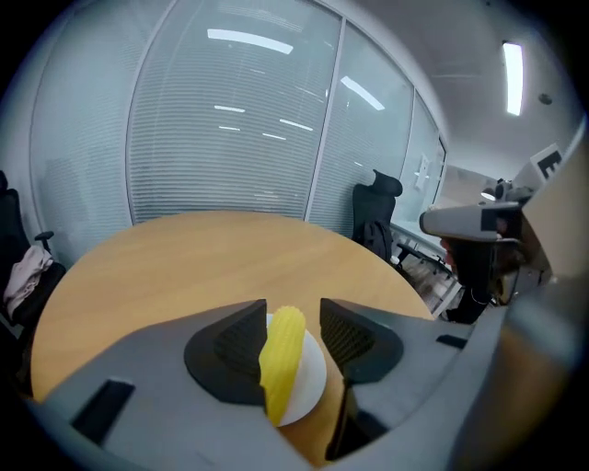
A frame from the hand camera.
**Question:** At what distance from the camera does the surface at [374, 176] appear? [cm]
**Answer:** 105.9 cm, roughly.

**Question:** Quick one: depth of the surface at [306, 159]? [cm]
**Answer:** Around 76.8 cm.

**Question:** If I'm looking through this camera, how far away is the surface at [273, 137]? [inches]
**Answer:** The depth is 25.4 in.

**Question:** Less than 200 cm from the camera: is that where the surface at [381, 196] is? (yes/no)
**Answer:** Yes

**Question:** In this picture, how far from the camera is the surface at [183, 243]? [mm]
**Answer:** 343 mm or so.

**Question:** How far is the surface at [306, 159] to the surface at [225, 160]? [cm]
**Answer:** About 45.2 cm.

